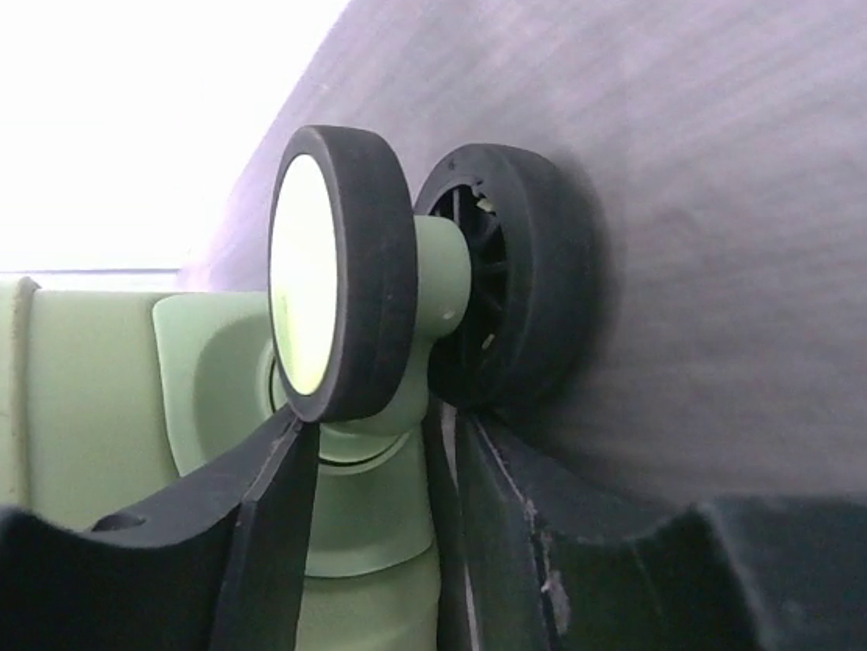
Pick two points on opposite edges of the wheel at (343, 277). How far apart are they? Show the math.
Actual size ≈ 5.3 cm
Endpoints: (343, 128), (343, 420)
Size in the image = 420 - 128 = 292 px
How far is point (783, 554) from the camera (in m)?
0.03
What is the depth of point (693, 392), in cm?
9.6
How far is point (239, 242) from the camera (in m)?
0.42
